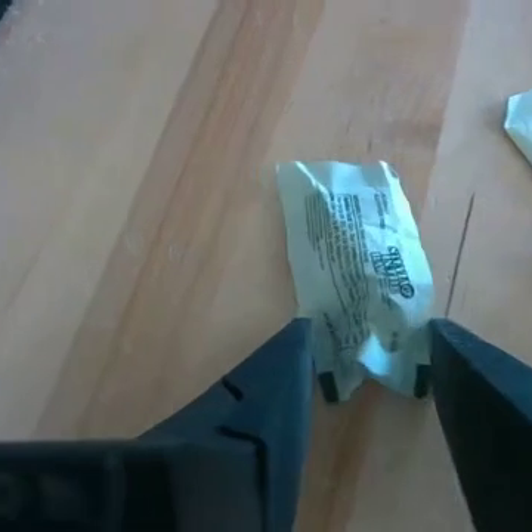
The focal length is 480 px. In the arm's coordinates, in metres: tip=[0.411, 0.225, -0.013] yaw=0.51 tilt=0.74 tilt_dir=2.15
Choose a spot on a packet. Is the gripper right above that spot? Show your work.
Packet: pixel (374, 352)
Going straight down, the gripper lands at: (381, 345)
Error right in the image ≈ -0.002 m
Error up in the image ≈ -0.003 m
Image right, in the arm's axes = (cos(yaw), sin(yaw)) = (cos(0.51), sin(0.51)) = (0.873, 0.488)
Image up, in the arm's axes = (-sin(yaw), cos(yaw)) = (-0.488, 0.873)
Move = error right · image right + error up · image up = -0.002 · (0.873, 0.488) + (-0.003) · (-0.488, 0.873) = (0.000, -0.004) m
Target = tip + move = (0.411, 0.225) + (0.000, -0.004) = (0.411, 0.221) m
Distance to move = √(0.000² + (-0.004)²) = 0.004 m
Lined up (within 0.02 m)? 0.004 < 0.02, so yes
